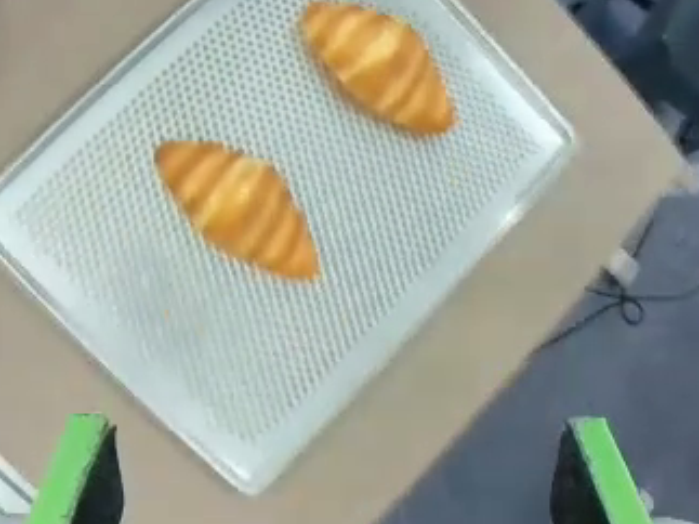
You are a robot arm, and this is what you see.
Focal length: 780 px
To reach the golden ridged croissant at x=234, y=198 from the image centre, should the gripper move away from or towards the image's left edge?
towards

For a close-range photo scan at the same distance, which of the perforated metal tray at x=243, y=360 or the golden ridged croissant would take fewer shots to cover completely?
the golden ridged croissant

